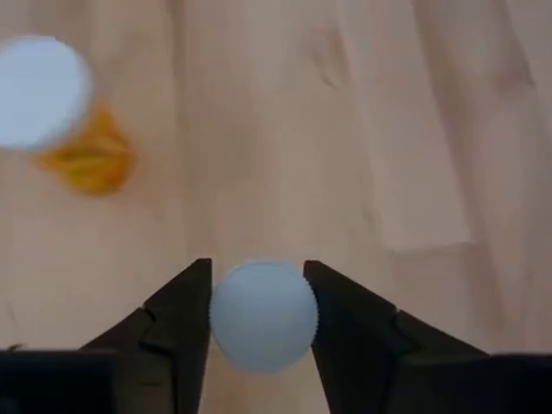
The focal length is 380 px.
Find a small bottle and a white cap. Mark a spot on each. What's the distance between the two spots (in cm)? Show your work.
Small bottle: pixel (34, 112), depth ≈ 13.2 cm
White cap: pixel (27, 89), depth ≈ 13.5 cm
Difference across the image ≈ 1.0 cm
Depth difference = 13.5 − 13.2 = 0.3 cm
Total distance = √(difference across the image² + depth difference²) = √(1.0² + 0.3²) = 1.0 cm
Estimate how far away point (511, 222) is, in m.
0.18
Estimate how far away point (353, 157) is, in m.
0.19
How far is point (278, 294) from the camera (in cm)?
9.0
